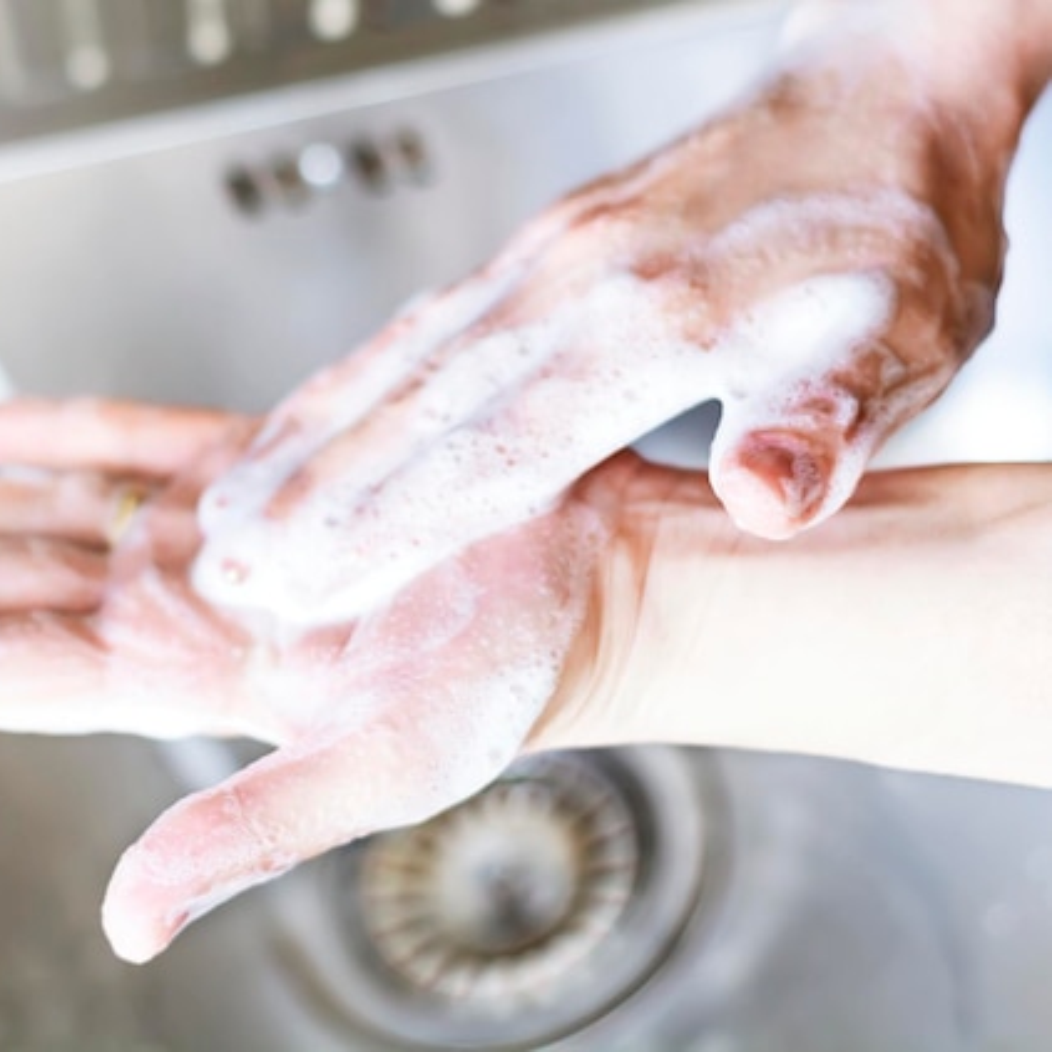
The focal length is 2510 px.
How long is the metal drain strainer at [503, 886] please?
=> 7.5 centimeters.
